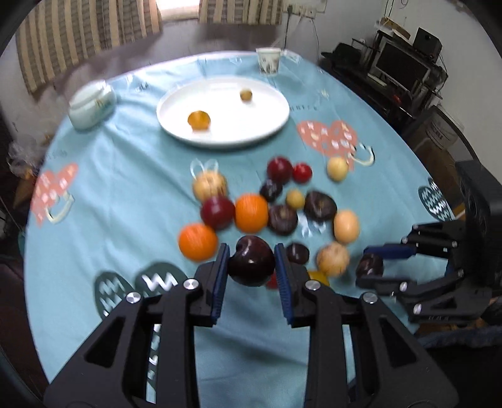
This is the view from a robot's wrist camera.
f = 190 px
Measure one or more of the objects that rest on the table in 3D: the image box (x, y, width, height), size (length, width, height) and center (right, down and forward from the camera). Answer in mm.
- red cherry tomato: [200, 196, 35, 35]; [37, 32, 37]; [-38, 15, 222] mm
- beige round fruit: [286, 189, 19, 21]; [27, 22, 16]; [58, -4, 254] mm
- red cherry tomato: [267, 156, 26, 29]; [34, 29, 30]; [39, -43, 267] mm
- red cherry tomato: [293, 163, 20, 21]; [27, 22, 21]; [74, -43, 275] mm
- beige round fruit: [327, 157, 22, 25]; [30, 29, 32]; [136, -53, 281] mm

